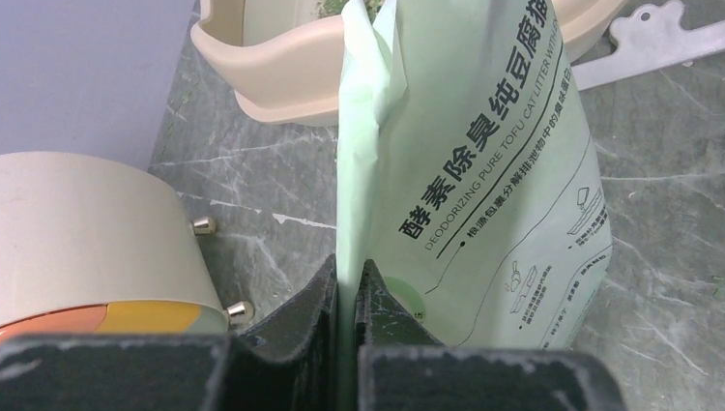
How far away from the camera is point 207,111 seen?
1.901ft

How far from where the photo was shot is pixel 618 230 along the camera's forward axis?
0.29 metres

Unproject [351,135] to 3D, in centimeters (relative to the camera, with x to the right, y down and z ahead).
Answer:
(-0.3, -1.9, 11.3)

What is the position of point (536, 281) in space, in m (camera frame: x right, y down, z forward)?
(0.081, 0.036, 0.191)

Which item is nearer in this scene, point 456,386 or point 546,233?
point 456,386

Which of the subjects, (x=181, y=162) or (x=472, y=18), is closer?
(x=472, y=18)

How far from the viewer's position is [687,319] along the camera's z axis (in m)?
0.26

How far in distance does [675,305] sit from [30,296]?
0.44 meters

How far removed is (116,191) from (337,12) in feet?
0.98

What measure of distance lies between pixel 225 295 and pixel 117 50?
1.217 feet

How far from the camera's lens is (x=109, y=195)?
378 millimetres

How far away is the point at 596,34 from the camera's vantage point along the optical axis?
272 mm

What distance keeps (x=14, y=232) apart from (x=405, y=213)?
0.32m

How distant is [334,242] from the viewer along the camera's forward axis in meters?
0.42

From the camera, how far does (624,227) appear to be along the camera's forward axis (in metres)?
0.29

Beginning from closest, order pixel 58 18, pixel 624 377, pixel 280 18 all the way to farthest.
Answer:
pixel 624 377 < pixel 280 18 < pixel 58 18

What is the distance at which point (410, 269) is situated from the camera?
15.7 centimetres

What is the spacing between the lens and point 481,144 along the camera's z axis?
0.484 ft

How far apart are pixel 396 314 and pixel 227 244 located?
448 millimetres

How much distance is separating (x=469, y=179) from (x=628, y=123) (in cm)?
22.6

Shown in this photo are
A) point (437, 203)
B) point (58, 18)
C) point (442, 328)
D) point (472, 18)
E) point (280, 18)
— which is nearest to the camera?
point (472, 18)

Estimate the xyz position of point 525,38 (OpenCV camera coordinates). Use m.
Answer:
(0.055, -0.056, 0.140)

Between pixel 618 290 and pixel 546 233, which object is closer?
pixel 546 233
